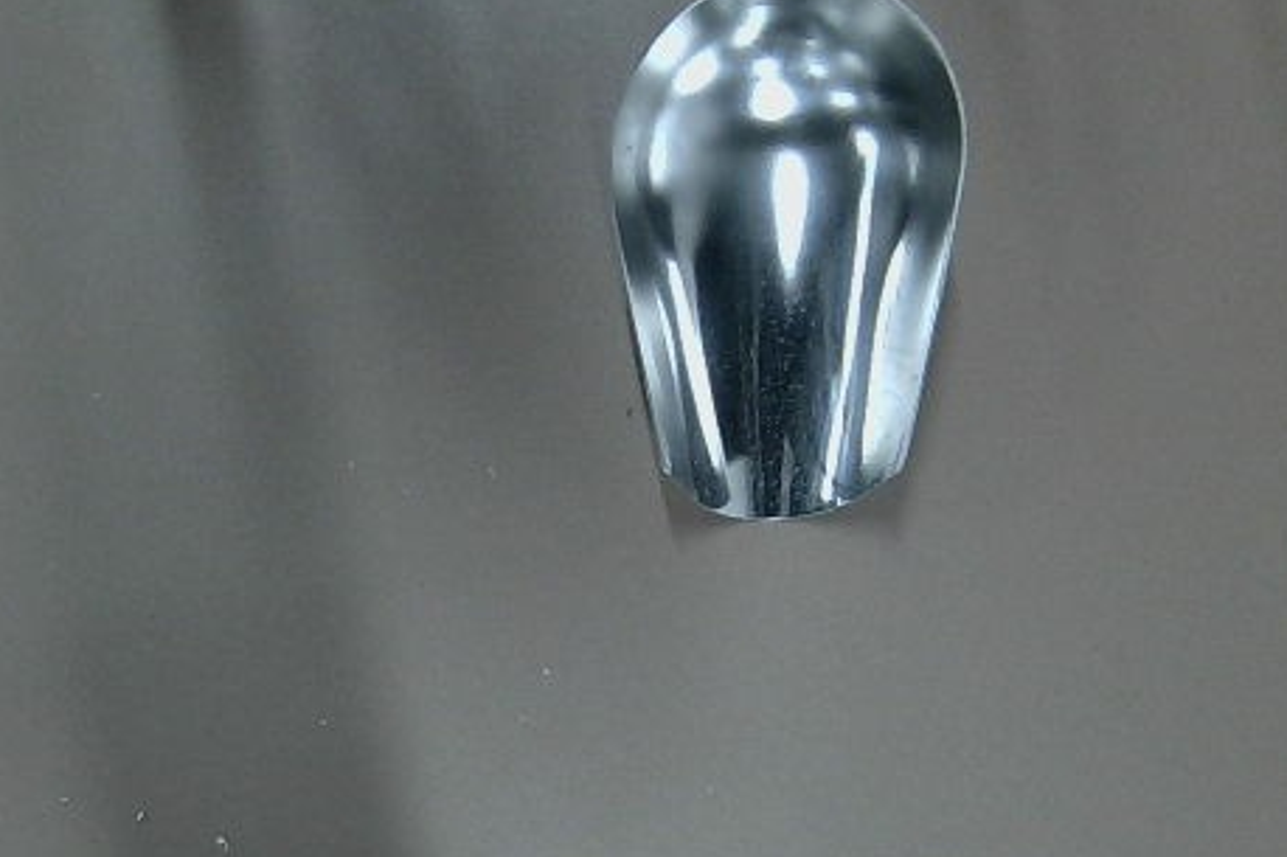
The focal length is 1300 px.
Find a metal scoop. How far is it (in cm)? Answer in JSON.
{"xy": [788, 254], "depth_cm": 36.6}
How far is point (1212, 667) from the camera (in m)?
0.388
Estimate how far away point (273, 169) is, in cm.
40.2
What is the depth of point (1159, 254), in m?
0.388
